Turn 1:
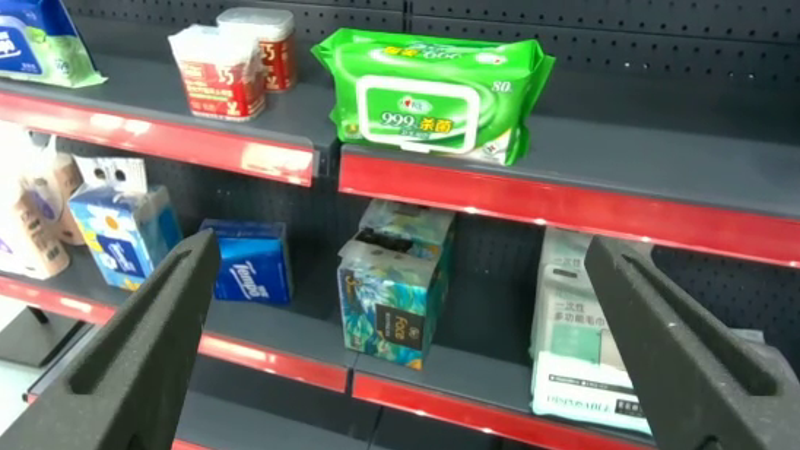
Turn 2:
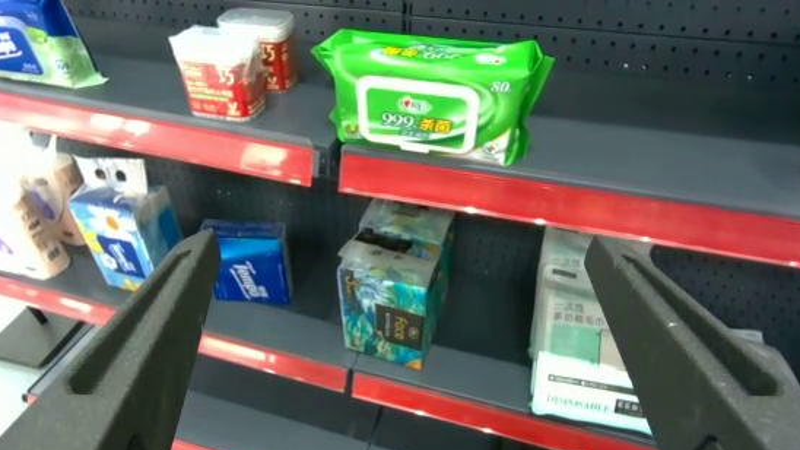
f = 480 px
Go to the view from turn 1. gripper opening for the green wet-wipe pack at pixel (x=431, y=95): 10.5 cm.
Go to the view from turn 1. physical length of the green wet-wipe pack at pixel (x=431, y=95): 18.2 cm.
